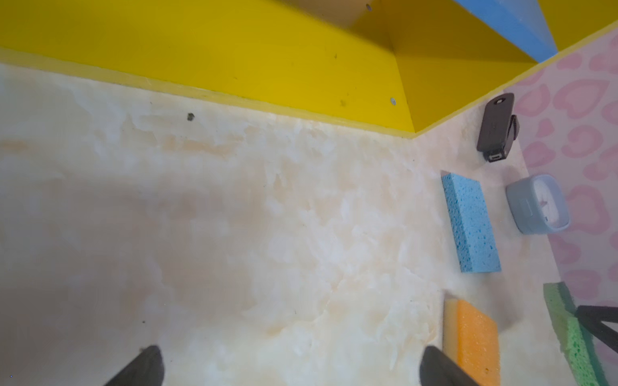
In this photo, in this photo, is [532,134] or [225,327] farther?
[532,134]

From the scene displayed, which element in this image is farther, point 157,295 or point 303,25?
point 303,25

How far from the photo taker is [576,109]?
0.591 meters

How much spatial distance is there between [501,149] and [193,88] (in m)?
0.475

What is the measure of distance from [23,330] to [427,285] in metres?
0.323

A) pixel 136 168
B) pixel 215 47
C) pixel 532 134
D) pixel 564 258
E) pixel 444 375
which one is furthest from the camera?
pixel 532 134

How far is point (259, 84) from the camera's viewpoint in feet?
0.742

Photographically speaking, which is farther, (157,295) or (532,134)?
(532,134)

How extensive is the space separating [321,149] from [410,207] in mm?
131

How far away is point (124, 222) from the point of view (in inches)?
5.94

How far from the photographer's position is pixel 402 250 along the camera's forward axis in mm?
289

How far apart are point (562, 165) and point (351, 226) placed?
1.951 ft

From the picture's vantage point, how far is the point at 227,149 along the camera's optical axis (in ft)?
0.670

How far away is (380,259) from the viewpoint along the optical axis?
266mm

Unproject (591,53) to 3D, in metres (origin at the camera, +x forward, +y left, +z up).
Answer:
(0.585, -0.551, 0.253)

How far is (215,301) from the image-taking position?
6.58 inches

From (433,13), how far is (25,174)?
39.8cm

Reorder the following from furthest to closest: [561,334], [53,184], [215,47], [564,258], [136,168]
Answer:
[564,258]
[561,334]
[215,47]
[136,168]
[53,184]

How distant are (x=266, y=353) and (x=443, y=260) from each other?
0.793 ft

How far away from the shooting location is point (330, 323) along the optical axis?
8.35 inches

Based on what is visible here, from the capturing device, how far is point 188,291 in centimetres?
16.0

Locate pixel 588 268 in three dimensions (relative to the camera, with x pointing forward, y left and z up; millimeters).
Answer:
(548, -531, -136)

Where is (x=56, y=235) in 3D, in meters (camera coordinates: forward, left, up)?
(0.131, 0.133, -0.021)
